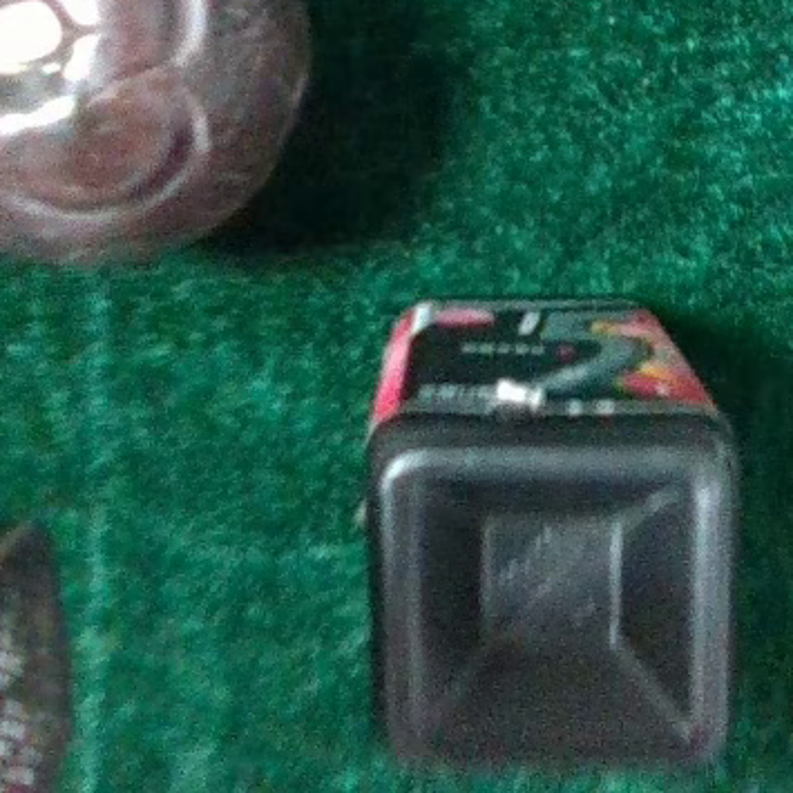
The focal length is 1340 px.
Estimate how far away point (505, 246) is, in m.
0.213
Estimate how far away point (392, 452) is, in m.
0.140
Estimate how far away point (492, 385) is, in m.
0.154
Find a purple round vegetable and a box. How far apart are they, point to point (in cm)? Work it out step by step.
Purple round vegetable: at (59, 23), depth: about 15.4 cm
Box: at (555, 570), depth: about 14.2 cm
Offset across the image: about 8.2 cm
Depth offset = 15.4 - 14.2 = 1.2 cm
Distance = sqrt(offset across the image^2 + depth offset^2) = sqrt(8.2^2 + 1.2^2) = 8.3 cm
